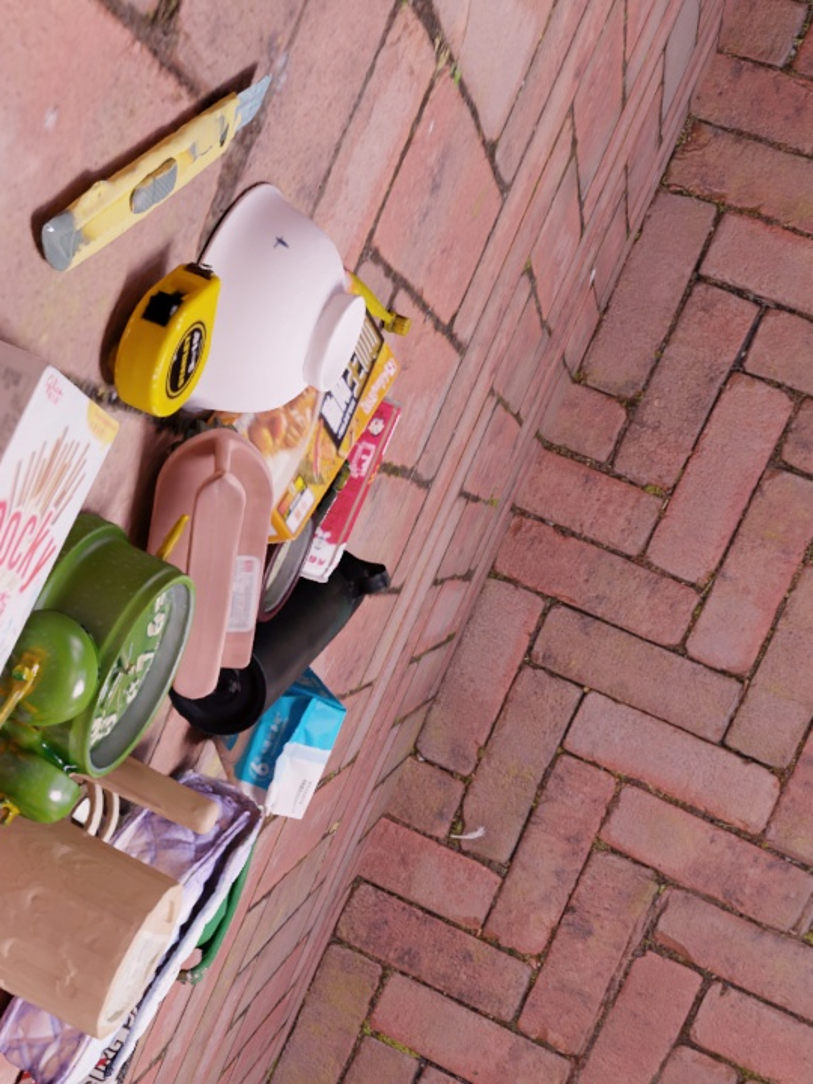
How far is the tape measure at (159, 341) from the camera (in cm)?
58.9
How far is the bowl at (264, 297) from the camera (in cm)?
67.8
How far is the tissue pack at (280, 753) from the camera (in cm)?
99.9
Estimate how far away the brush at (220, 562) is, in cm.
70.1
